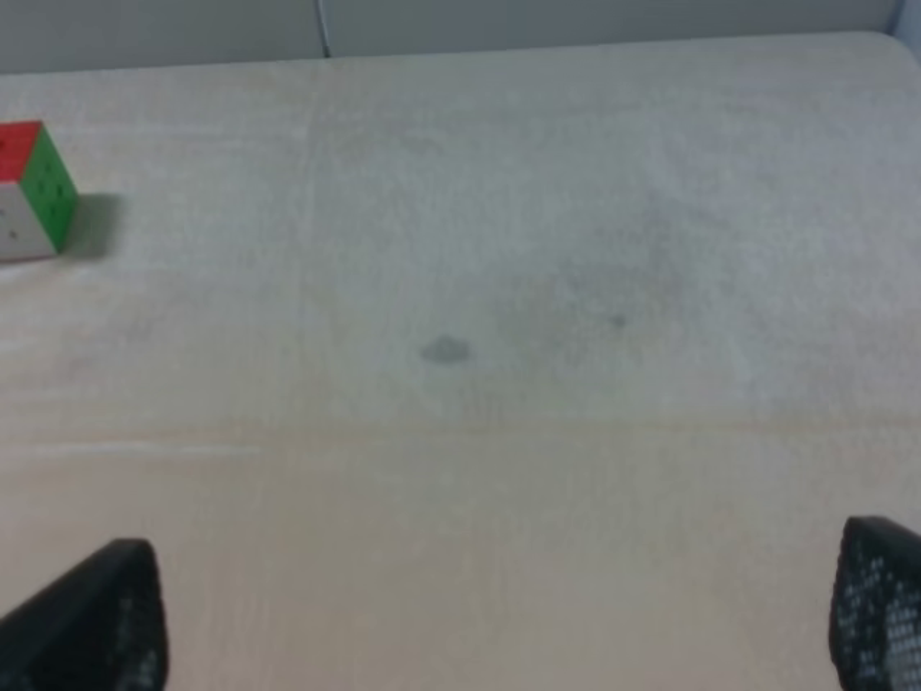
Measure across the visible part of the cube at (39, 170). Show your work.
Real span ≈ 8.0 cm
Endpoints: (39, 121), (39, 258)
Apparent span = 258 − 121 = 137 px
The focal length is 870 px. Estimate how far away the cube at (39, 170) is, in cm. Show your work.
Depth = focal length × real span / apparent span = 870 × 8.0 / 137 = 50.8 cm
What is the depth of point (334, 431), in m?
0.44
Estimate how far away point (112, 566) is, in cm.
10.6
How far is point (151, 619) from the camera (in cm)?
11.7
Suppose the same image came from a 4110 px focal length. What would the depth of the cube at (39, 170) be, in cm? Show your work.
Depth = focal length × real span / apparent span = 4110 × 8.0 / 137 = 240.0 cm
